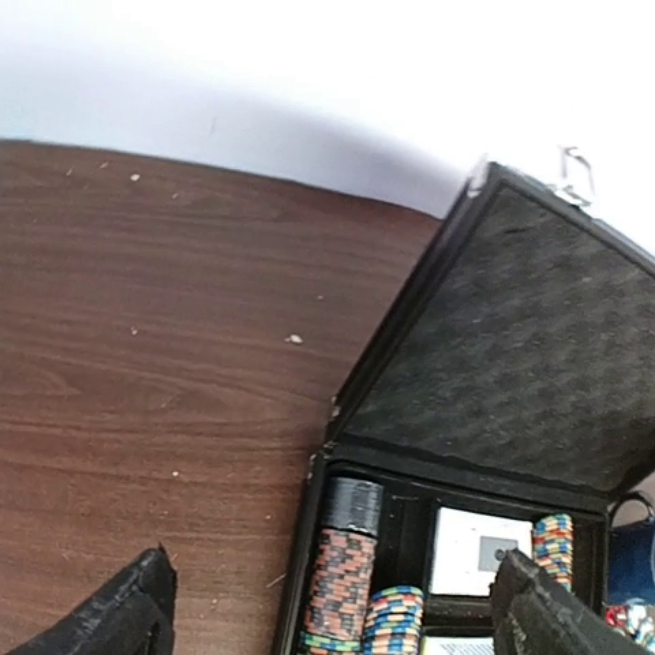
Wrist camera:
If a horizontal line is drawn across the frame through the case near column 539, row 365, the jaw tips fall below it.
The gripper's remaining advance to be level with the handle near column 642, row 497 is 19 cm.
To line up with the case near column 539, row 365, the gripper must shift right.
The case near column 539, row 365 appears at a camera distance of 26 cm.
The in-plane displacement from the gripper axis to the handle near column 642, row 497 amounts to 28 cm to the right and 18 cm down.
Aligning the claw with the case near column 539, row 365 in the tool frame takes 13 cm to the right and 4 cm down.
